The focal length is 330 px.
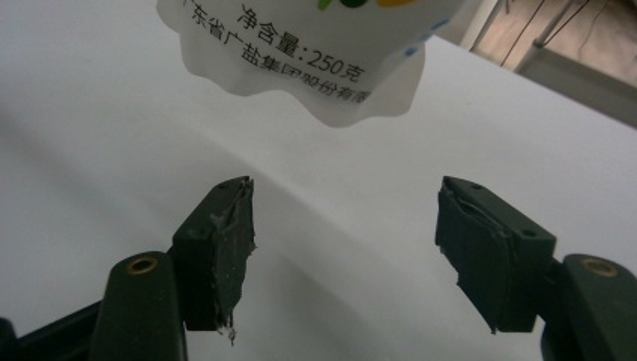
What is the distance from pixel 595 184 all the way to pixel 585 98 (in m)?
1.511

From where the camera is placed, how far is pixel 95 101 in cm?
18.9

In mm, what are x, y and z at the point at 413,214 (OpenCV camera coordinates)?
(54, 19, 183)

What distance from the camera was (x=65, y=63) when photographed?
0.675 ft

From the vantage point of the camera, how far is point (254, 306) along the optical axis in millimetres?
130

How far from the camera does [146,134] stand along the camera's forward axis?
17.9 centimetres

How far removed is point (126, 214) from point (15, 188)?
4.9cm

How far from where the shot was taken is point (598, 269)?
0.062 m

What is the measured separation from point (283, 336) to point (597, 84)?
1.732 metres

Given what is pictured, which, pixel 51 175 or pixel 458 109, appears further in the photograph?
pixel 458 109

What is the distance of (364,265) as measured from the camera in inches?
6.04

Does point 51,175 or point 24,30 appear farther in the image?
point 24,30

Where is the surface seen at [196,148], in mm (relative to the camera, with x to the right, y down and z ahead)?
(-67, -18, 181)

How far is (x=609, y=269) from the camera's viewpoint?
6.2cm

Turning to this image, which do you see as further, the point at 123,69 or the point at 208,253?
the point at 123,69

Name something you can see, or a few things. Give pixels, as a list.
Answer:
- pouch [323, 51]

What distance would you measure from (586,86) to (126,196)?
1.750 meters

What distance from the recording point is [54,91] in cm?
18.7
